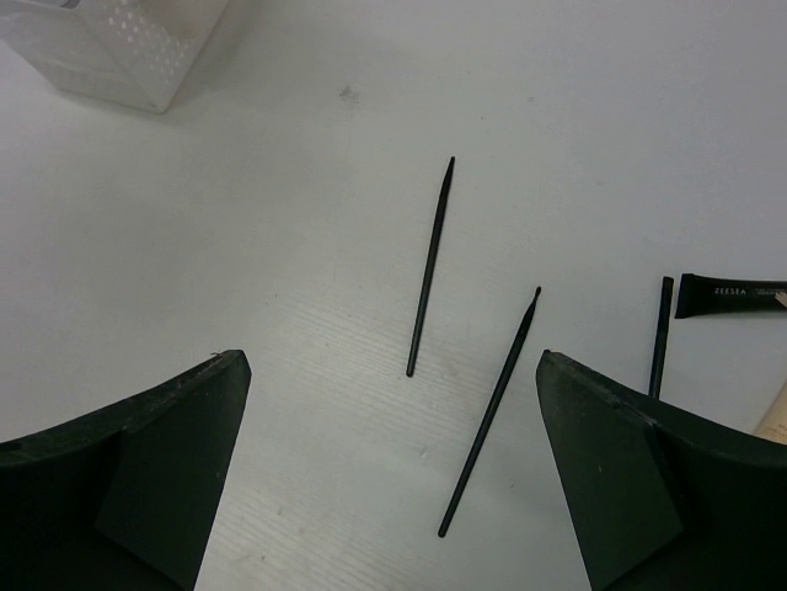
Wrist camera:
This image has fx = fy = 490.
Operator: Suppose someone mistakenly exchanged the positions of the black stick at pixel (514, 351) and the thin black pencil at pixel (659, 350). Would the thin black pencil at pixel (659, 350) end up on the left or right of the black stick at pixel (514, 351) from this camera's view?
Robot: Left
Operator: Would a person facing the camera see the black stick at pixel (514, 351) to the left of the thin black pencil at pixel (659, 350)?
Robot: No
